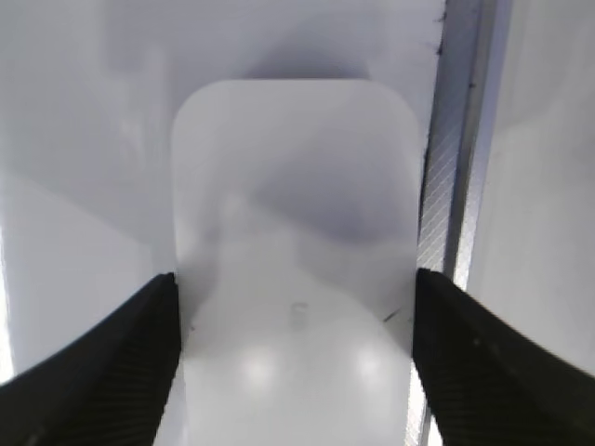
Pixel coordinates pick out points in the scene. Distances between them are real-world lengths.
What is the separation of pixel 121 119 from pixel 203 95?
0.132 feet

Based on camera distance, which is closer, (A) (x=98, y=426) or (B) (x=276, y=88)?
(A) (x=98, y=426)

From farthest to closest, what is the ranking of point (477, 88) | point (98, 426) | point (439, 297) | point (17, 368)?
point (17, 368) → point (477, 88) → point (439, 297) → point (98, 426)

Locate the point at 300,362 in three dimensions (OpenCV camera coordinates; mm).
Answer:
(0, 41, 119)

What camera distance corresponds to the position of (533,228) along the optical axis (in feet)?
0.502

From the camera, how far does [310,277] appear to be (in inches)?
4.49

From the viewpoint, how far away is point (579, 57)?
0.139 metres

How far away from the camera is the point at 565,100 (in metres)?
0.142

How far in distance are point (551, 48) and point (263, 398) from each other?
0.430 ft

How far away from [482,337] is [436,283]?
23 millimetres

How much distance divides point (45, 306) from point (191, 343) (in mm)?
67

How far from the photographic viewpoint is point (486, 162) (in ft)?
0.469

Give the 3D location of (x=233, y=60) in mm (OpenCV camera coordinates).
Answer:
(-19, -42, 133)

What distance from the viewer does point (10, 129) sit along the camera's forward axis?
0.138m

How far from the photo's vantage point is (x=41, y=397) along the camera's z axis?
68 millimetres

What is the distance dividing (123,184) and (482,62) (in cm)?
11.3

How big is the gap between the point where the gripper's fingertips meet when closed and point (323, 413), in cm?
3.1

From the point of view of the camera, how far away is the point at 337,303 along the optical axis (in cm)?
11.6

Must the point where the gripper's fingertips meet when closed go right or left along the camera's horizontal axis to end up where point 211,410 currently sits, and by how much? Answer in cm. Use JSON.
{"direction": "left", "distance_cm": 2.2}

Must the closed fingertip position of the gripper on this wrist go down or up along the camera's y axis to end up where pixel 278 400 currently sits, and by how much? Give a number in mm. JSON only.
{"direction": "down", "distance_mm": 26}

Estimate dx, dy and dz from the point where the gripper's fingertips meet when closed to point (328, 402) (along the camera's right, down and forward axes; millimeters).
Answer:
(9, 27, 1)

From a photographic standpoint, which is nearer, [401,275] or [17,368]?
[401,275]

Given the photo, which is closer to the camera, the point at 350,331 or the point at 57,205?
the point at 350,331

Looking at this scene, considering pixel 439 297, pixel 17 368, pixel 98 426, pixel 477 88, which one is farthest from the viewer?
pixel 17 368

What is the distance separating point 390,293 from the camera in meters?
0.116

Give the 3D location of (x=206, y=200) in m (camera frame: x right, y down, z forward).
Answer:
(-0.023, -0.001, 0.111)

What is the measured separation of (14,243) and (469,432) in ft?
0.461
